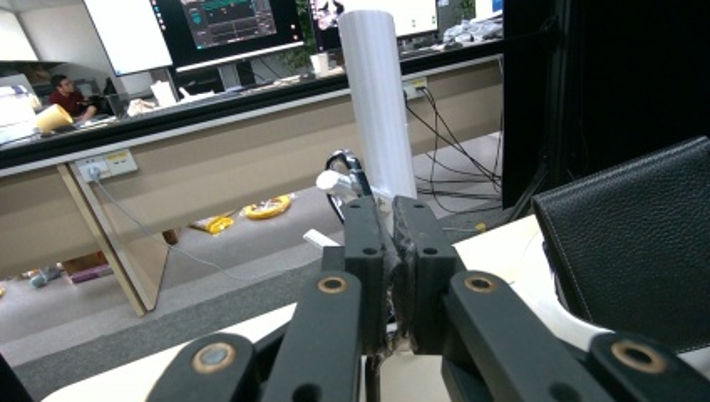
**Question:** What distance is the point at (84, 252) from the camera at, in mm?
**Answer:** 1384 mm.

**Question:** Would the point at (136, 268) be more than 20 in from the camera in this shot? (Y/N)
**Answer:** Y.

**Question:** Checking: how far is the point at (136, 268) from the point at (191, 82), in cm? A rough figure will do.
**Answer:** 91 cm.

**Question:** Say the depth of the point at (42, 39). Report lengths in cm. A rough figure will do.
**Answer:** 380 cm.

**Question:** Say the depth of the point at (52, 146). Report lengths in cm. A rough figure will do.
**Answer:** 94 cm.

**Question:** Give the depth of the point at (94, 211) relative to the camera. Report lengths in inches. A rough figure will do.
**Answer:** 52 in.

